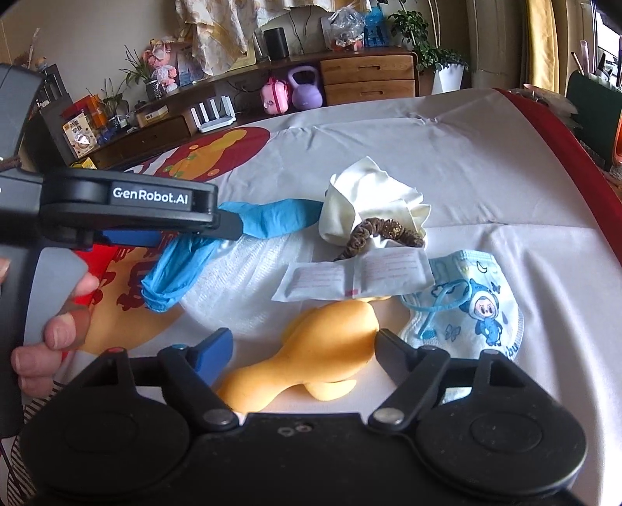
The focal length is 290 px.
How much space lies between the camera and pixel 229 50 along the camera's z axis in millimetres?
1352

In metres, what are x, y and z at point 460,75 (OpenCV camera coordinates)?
(0.890, -1.081, 1.212)

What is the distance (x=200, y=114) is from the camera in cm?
158.1

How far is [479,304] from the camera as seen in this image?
0.159 metres

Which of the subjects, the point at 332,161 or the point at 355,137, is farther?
the point at 355,137

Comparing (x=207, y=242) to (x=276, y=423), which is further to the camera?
(x=207, y=242)

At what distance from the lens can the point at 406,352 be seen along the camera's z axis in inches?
3.87

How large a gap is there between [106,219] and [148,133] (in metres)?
1.889

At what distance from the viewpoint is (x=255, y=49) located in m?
1.393

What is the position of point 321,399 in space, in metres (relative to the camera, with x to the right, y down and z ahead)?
(0.009, 0.076, 0.152)

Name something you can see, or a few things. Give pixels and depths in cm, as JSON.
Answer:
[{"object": "yellow soft toy", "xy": [331, 358], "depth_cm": 14.4}, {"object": "glove", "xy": [272, 222], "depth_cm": 21.9}, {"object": "cream cloth", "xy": [373, 206], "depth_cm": 20.2}, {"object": "scrunchie", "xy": [373, 234], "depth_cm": 20.7}, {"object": "white packet", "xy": [358, 280], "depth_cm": 17.6}, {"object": "white gauzy cloth", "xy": [241, 288], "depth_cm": 20.5}]

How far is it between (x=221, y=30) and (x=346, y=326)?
1.862m

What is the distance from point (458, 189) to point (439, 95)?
1.034 ft

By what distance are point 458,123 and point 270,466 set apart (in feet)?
1.546

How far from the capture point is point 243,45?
131.4 cm

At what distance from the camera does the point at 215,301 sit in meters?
0.195

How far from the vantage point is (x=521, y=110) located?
285 mm

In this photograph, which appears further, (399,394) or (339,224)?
(339,224)
